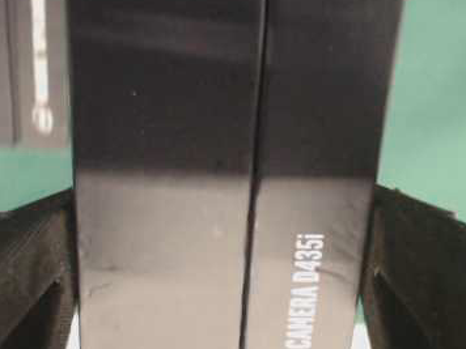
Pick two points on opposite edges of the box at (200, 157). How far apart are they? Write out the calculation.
Real span: about 4.9 cm
Endpoints: (73, 157), (378, 157)
Span in pixels = 378 - 73 = 305 px
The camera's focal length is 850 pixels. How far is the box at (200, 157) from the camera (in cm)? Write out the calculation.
Distance = focal length * real span / span in pixels = 850 * 4.9 / 305 = 13.7 cm
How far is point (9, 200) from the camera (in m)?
0.483
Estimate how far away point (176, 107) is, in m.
0.133
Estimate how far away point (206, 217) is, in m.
0.142
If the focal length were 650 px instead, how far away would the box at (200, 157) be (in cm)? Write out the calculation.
Distance = focal length * real span / span in pixels = 650 * 4.9 / 305 = 10.4 cm
